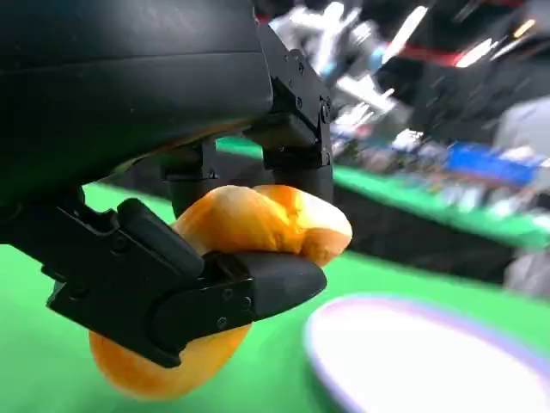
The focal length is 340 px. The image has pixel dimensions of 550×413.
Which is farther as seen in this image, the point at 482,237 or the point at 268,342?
the point at 482,237

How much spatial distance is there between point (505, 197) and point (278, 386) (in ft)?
3.326

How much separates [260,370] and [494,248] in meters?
0.936

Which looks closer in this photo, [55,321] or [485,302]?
[55,321]

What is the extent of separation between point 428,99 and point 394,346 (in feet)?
10.765

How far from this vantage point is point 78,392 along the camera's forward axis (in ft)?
0.560

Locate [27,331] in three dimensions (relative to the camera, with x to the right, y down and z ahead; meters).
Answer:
(-0.156, 0.077, 0.207)

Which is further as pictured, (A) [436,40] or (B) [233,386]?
(A) [436,40]

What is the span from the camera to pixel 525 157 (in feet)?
3.229

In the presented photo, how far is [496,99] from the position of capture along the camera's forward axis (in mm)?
2755

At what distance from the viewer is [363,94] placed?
1653 millimetres

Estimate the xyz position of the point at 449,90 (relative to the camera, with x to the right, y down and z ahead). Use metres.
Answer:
(1.505, -1.038, 2.968)

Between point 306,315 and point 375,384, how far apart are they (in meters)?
0.091

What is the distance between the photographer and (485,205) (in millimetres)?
994

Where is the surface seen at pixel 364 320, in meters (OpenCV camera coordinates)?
(0.074, 0.098, 0.293)

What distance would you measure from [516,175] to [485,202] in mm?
110

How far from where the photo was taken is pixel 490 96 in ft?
9.136

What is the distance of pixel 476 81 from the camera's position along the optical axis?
2836mm

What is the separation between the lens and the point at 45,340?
0.664 feet

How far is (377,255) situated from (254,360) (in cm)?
83.0

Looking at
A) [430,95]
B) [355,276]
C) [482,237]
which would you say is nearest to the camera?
[355,276]

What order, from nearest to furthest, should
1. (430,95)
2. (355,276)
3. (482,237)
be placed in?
(355,276), (482,237), (430,95)

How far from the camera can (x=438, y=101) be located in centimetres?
303.4
